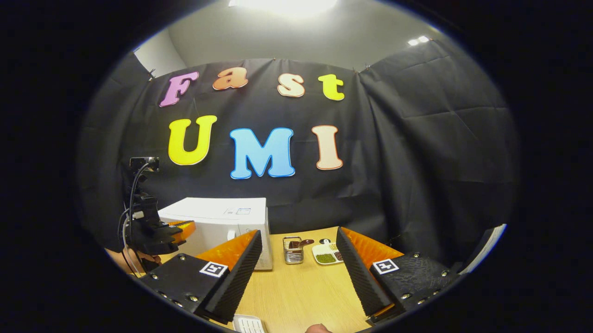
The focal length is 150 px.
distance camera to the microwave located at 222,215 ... 40.3 cm
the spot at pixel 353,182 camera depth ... 86.0 cm
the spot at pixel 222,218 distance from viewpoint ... 37.0 cm
